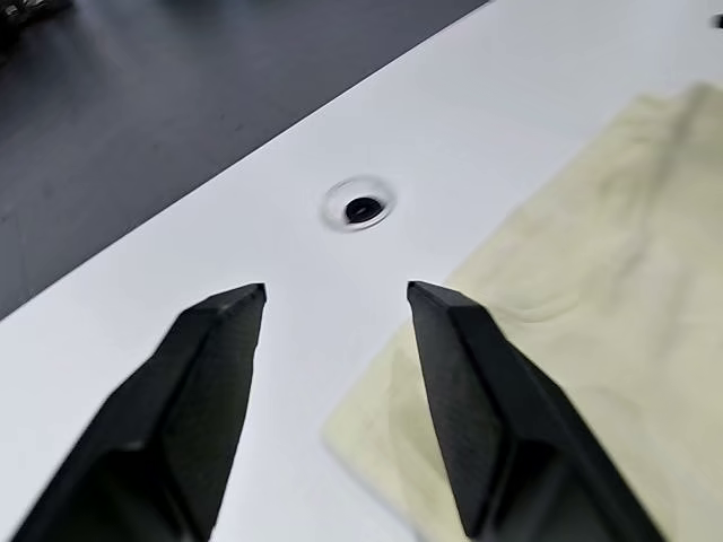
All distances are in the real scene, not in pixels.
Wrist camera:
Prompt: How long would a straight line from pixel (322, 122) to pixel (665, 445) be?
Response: 38.9 centimetres

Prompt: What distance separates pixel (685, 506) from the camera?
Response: 13.1 centimetres

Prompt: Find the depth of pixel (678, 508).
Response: 13.1 centimetres

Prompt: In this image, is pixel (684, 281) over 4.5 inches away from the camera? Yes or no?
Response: yes

